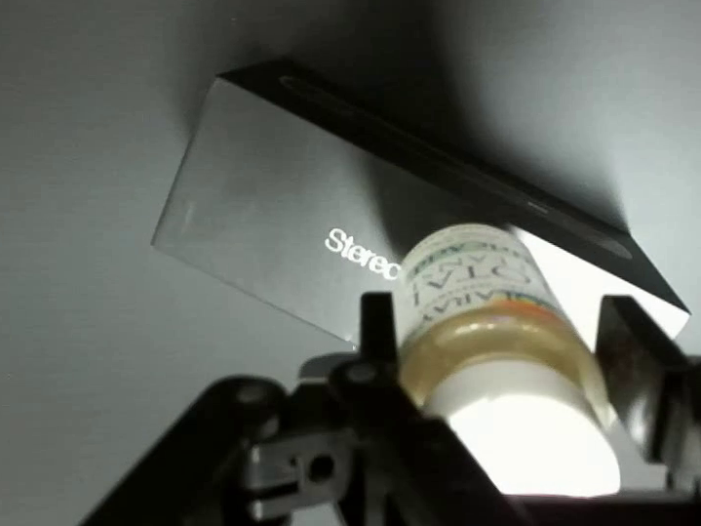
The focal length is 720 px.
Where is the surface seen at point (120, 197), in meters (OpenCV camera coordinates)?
(-0.126, -0.036, 0.396)

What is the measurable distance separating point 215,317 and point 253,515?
30.4cm

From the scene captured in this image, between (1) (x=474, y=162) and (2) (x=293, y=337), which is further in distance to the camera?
(2) (x=293, y=337)

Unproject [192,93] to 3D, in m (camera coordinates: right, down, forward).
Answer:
(-0.081, -0.087, 0.370)

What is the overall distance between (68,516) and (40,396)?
9.1 cm

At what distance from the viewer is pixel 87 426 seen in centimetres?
45.4

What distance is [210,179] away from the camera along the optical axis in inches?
10.91

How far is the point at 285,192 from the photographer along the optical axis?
10.84 inches

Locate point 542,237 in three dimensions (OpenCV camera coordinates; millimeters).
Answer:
(73, -10, 271)

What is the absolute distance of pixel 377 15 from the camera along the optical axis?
344mm

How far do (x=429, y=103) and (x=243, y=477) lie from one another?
0.278m

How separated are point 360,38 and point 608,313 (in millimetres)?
231

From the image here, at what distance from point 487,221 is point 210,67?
17.7cm

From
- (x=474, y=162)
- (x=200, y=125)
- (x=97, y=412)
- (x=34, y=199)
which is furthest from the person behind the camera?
(x=97, y=412)

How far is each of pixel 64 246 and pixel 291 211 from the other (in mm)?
194

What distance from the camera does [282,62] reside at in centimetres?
35.0

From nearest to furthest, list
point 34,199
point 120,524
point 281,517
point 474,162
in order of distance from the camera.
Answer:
point 120,524
point 281,517
point 474,162
point 34,199

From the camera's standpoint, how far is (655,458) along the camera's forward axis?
0.137 meters

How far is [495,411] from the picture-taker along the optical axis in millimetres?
131

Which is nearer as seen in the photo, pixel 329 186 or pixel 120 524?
pixel 120 524

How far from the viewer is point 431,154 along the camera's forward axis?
313 mm

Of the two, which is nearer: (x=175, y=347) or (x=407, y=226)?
(x=407, y=226)

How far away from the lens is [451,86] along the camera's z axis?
1.148ft
